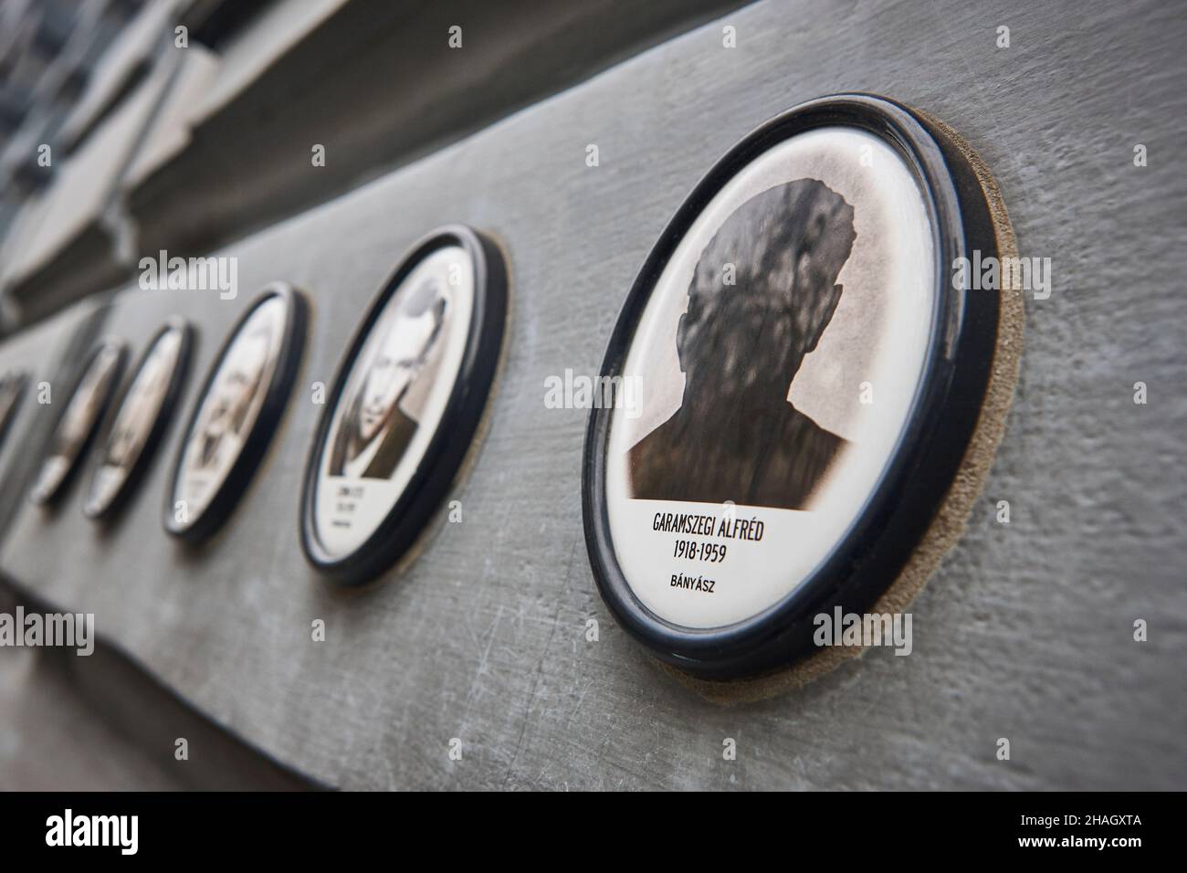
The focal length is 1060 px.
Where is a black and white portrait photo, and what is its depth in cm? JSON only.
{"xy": [772, 370], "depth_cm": 23.2}
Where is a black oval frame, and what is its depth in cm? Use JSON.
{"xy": [914, 446], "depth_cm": 19.3}
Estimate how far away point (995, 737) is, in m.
0.180
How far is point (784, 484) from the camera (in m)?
0.217
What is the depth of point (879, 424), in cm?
20.2
